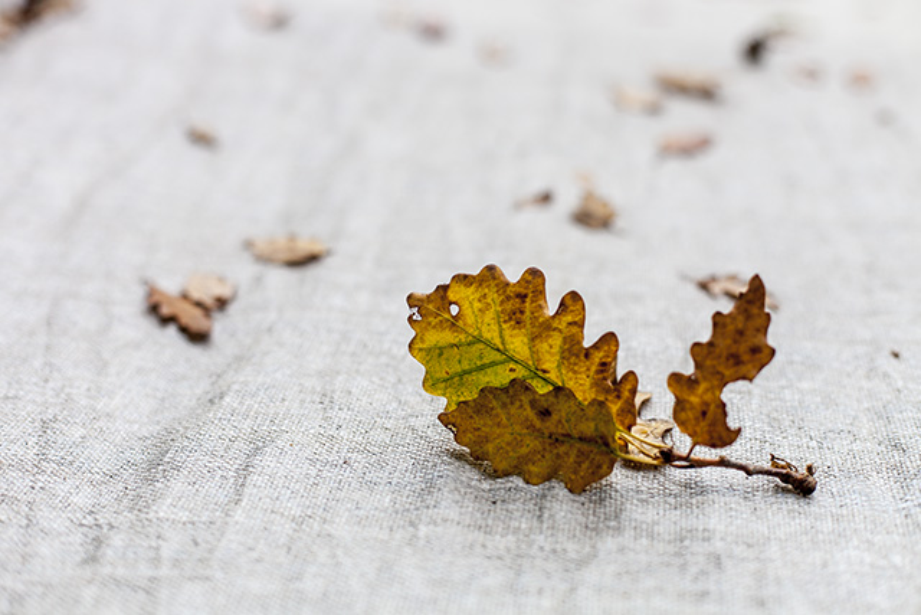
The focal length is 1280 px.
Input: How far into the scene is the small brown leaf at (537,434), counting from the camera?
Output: 37.3 centimeters
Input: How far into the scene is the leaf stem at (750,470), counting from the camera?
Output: 37.7 centimeters
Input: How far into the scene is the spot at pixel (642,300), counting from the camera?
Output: 49.4 centimeters
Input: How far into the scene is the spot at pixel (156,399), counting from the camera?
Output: 43.7 centimeters
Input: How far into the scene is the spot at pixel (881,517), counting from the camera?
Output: 37.6 centimeters
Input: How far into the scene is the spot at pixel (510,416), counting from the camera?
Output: 37.4 centimeters
